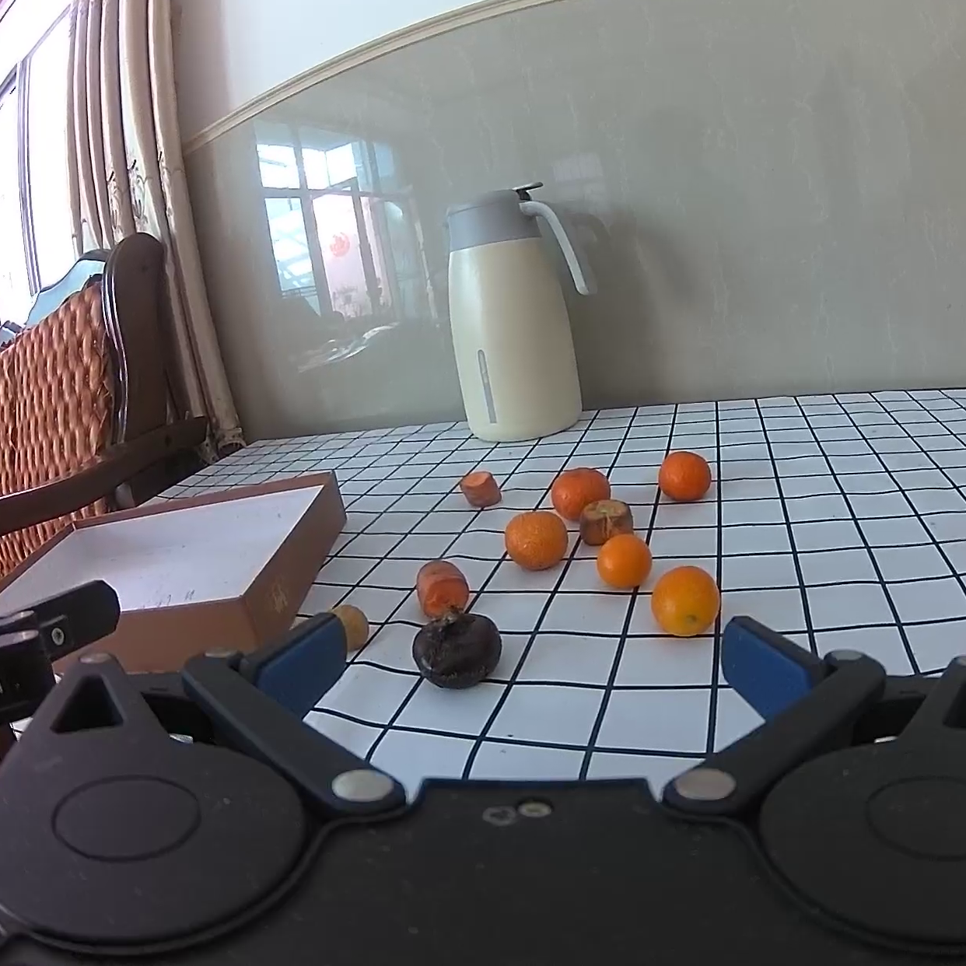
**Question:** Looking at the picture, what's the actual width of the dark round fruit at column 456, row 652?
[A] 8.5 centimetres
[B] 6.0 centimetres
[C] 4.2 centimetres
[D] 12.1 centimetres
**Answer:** [C]

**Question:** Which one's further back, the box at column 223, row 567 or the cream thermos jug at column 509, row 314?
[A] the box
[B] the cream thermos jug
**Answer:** [B]

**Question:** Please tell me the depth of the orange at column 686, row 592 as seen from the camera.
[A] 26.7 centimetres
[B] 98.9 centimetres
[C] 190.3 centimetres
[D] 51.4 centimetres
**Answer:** [A]

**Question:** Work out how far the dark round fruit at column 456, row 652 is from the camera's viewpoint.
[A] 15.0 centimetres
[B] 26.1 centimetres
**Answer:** [B]

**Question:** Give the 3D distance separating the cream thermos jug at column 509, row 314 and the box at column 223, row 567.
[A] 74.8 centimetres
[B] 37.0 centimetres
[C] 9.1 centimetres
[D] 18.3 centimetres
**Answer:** [B]

